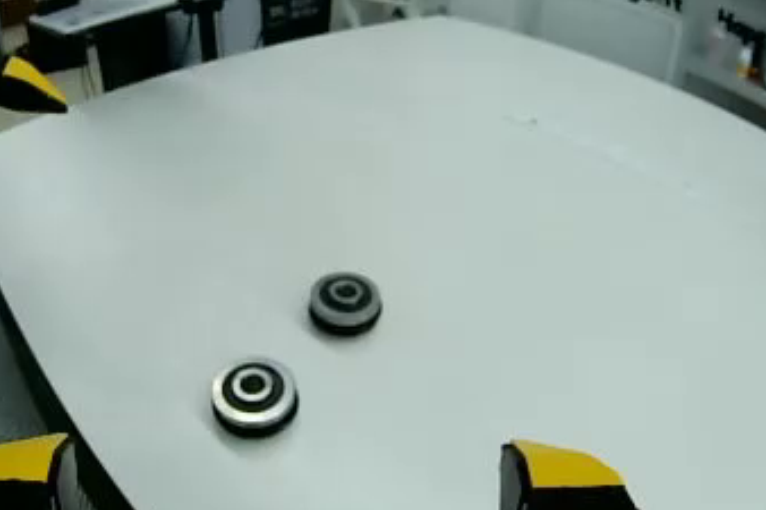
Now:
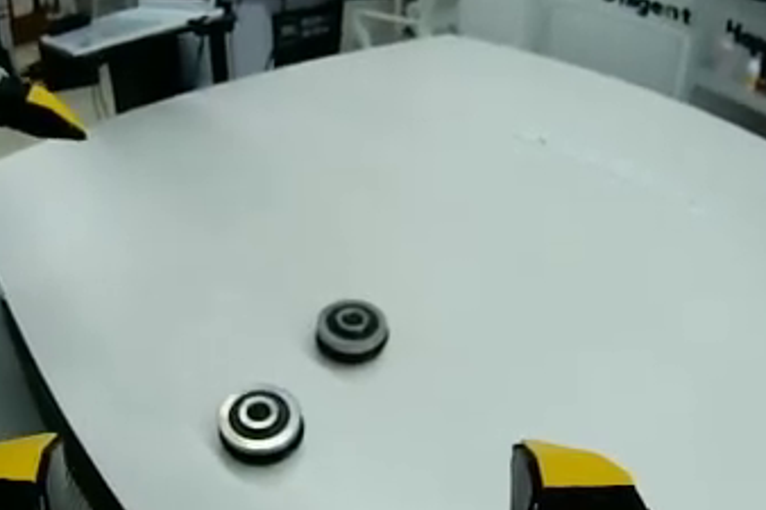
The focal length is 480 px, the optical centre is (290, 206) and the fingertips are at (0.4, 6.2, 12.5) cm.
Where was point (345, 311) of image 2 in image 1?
[338, 283]
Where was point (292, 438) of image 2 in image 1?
[286, 411]
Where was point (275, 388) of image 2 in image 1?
[268, 361]
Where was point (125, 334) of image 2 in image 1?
[115, 310]
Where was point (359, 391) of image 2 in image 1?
[352, 364]
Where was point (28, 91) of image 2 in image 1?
[5, 64]
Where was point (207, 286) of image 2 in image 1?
[197, 261]
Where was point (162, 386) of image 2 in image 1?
[153, 361]
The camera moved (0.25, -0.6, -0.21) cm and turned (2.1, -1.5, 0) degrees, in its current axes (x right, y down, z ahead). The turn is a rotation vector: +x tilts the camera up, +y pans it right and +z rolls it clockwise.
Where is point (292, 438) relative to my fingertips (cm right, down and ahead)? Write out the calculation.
In image 1: (286, 411)
Lens distortion: too large to triangulate
Depth by eye ~ 21.2 cm
Right of the camera ~ 0.1 cm
Down from the camera ~ 11.1 cm
Offset = (right, down, depth) - fingertips = (0.1, 11.1, 21.2) - (0.4, 6.2, 12.5) = (-0.3, 4.9, 8.7) cm
Between the fingers? no
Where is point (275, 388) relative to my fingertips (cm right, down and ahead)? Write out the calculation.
In image 1: (268, 361)
Lens distortion: small
With the camera's turn undone = (268, 361) rotated by (-2.1, 1.5, 0) degrees = (280, 381)
Shift in y = 381 - 388 = -7 px, too small to triangulate
Depth by eye ~ 23.4 cm
Right of the camera ~ -0.8 cm
Down from the camera ~ 9.3 cm
Offset = (right, down, depth) - fingertips = (-0.8, 9.3, 23.4) - (0.4, 6.2, 12.5) = (-1.2, 3.1, 10.9) cm
Between the fingers? no
